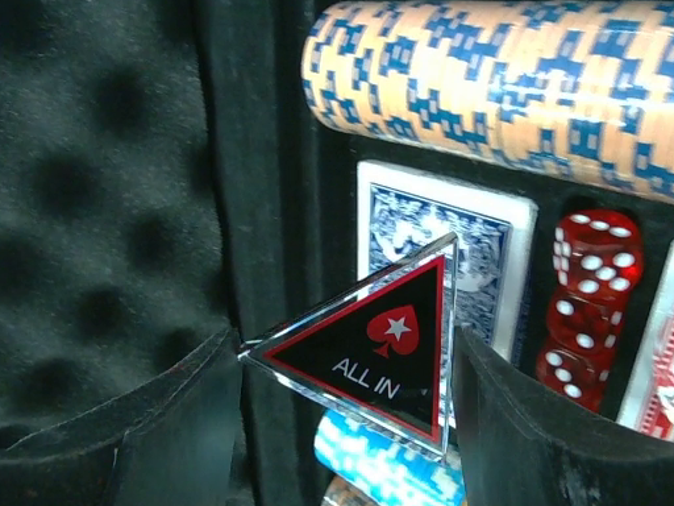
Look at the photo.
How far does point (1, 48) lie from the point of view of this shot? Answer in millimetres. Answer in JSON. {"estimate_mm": 157}
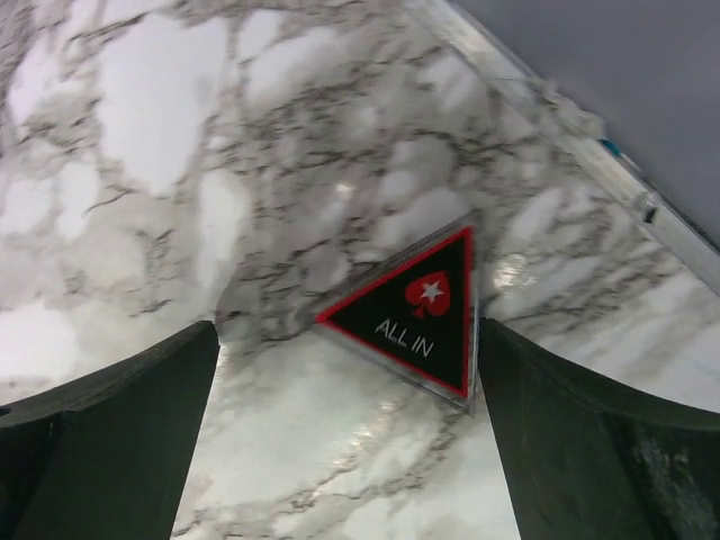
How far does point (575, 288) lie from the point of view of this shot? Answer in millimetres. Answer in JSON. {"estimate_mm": 147}
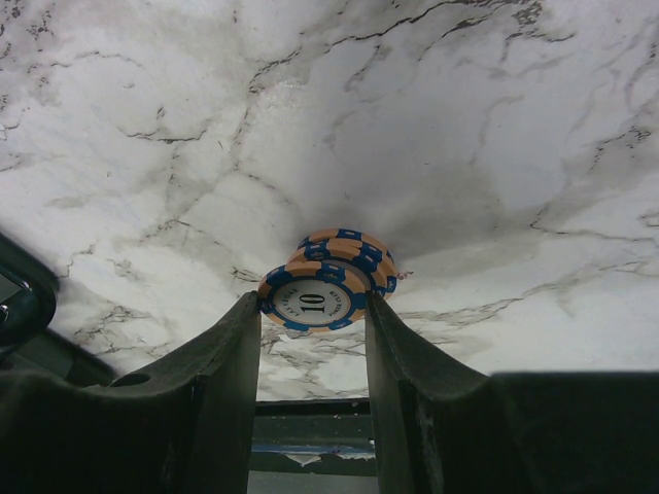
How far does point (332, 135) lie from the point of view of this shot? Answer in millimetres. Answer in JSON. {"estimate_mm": 122}
